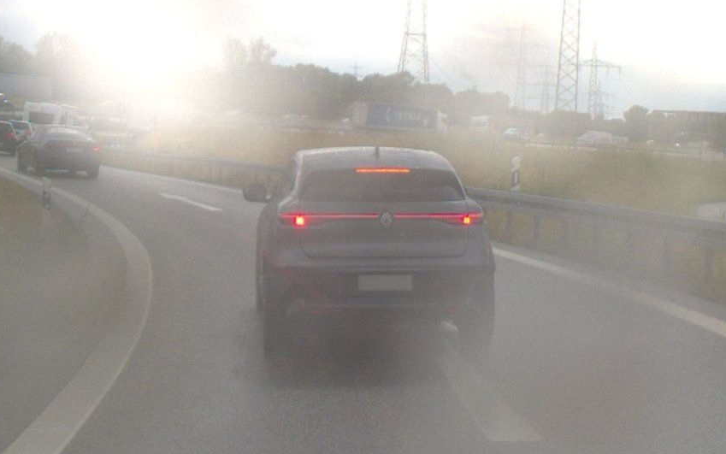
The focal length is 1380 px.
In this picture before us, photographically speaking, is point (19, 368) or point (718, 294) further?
point (718, 294)

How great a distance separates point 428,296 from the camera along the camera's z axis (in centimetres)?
955

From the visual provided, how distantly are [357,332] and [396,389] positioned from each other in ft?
1.50

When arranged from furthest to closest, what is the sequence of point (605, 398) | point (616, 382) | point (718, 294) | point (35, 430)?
point (718, 294), point (616, 382), point (605, 398), point (35, 430)

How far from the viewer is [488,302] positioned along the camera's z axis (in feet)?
31.6

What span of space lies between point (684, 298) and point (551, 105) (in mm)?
9381

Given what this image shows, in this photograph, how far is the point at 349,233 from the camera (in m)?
9.51

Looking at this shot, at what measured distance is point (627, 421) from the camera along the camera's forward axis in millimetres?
7886

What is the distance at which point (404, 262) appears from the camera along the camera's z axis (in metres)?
9.53

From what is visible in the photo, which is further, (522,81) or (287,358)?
(522,81)

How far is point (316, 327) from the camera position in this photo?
9.49m

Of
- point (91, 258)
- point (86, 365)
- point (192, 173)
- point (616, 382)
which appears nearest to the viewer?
point (616, 382)

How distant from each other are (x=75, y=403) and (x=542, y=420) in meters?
2.90

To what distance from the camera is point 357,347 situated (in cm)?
951

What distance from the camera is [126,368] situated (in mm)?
10010

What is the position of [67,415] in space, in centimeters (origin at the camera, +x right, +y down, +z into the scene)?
(-172, 105, 822)

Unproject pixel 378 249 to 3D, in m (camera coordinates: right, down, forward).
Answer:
(0.11, 0.15, 9.53)

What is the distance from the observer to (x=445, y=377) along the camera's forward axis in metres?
9.54

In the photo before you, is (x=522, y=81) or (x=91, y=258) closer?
(x=91, y=258)

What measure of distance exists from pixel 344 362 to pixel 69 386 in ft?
5.95

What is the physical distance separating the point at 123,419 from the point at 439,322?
2465 mm

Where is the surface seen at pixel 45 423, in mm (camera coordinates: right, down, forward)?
(-1799, 1063, 8039)

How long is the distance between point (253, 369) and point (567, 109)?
1418 cm
